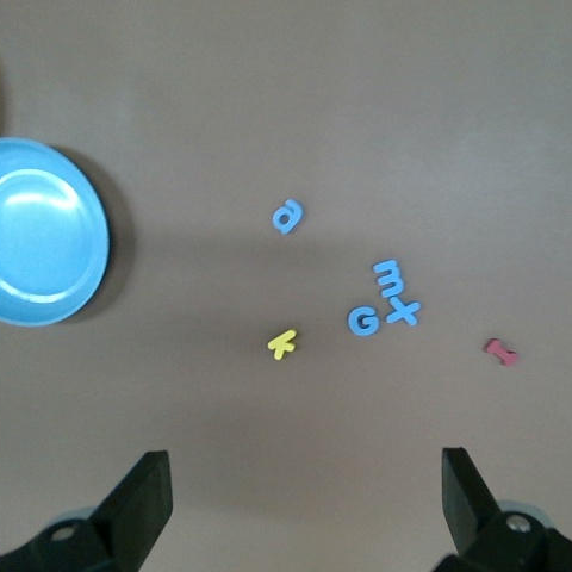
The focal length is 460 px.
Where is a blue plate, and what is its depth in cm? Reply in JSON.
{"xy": [31, 235], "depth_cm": 50.6}
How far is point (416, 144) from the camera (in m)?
0.46
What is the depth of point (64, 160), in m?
0.47
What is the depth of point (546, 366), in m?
0.48
